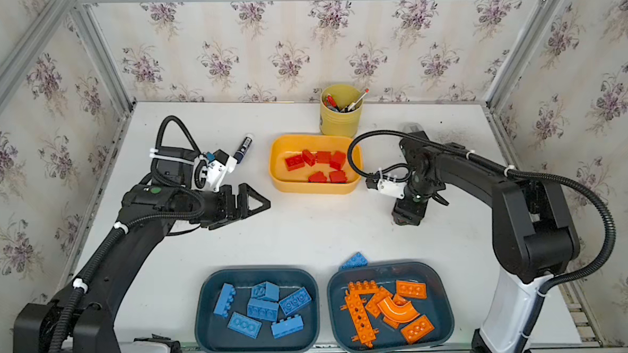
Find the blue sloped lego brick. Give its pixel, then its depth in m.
(269, 291), 0.829 m
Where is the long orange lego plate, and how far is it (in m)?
(364, 330), 0.789 m
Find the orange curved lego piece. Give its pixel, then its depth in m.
(395, 311), 0.809 m
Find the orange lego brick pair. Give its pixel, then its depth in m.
(418, 290), 0.847 m
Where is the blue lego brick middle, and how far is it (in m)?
(291, 325), 0.785 m
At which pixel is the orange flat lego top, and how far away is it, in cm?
(416, 330), 79.7 cm
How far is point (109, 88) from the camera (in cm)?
116.9
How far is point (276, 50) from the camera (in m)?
1.148
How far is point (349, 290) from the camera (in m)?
0.841
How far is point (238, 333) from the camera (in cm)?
78.8
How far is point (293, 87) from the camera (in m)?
1.241
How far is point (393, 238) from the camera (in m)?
0.947
